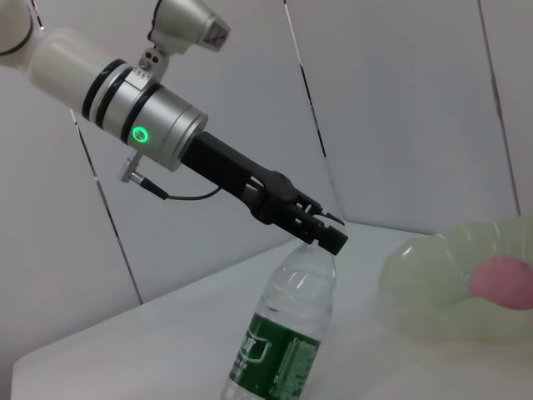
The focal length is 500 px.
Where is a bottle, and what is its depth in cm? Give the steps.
Pixel: (276, 354)
Edges: (254, 315), (320, 341)
Span in pixels = sqrt((320 - 254)**2 + (341 - 315)**2) = 71 px
Actual span ~ 5.5 cm
Depth = focal length * actual span / span in pixels = 500 * 5.5 / 71 = 38.7 cm
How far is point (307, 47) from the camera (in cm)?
87.5
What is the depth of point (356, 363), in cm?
47.9
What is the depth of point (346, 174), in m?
0.910
